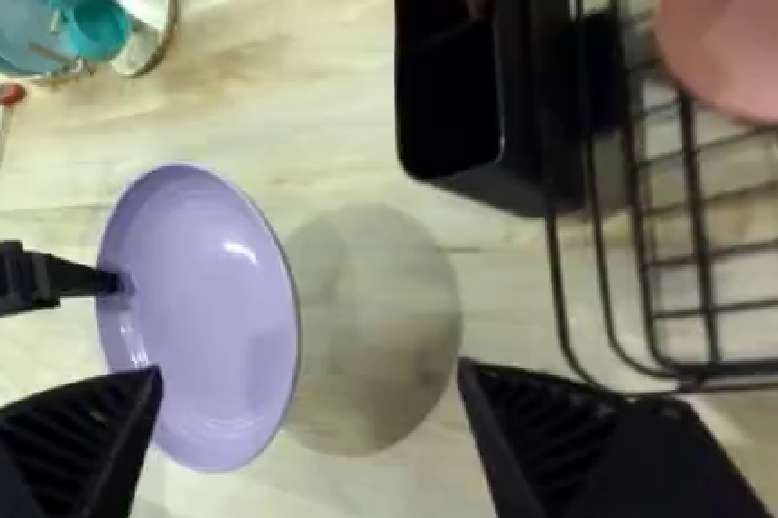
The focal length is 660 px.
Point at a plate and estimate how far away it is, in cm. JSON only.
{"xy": [203, 322], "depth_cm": 39.1}
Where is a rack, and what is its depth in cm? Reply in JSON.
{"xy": [708, 253], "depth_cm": 33.2}
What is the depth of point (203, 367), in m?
0.39
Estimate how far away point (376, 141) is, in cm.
47.5
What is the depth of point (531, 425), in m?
0.15
